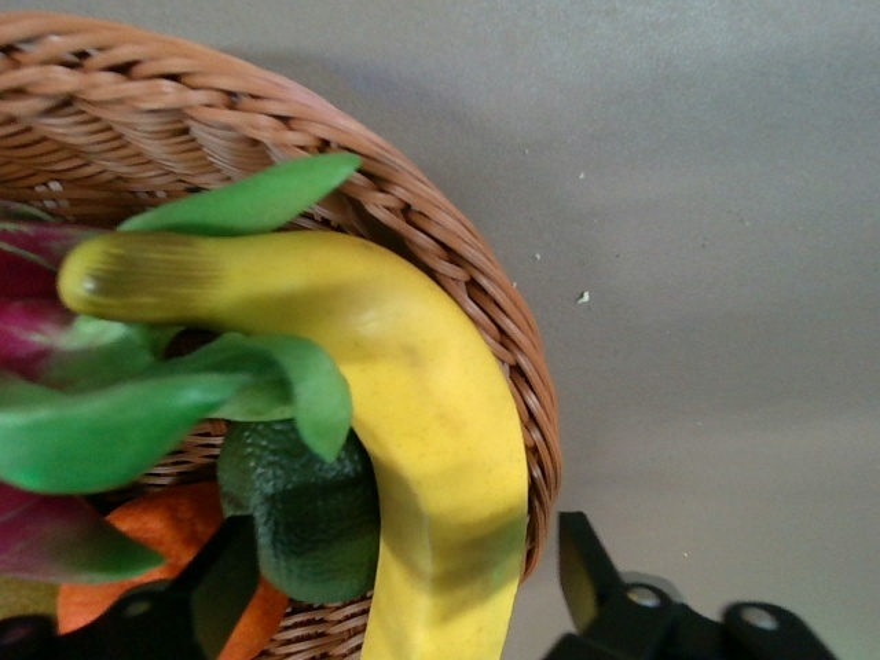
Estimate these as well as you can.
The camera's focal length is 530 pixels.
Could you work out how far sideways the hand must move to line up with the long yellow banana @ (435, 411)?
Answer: 0.9 centimeters right.
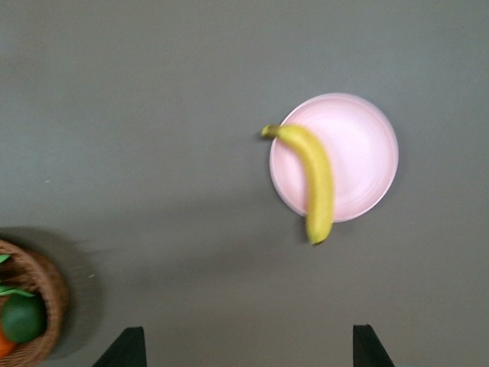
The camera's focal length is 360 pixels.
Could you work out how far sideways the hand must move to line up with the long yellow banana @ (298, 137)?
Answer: 5.3 centimeters right.
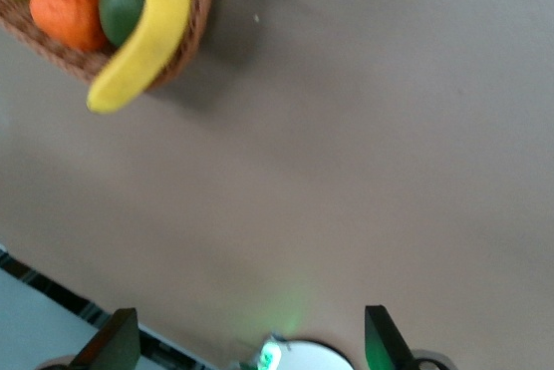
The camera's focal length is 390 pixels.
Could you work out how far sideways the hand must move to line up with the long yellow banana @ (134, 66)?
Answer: 11.5 centimeters left.
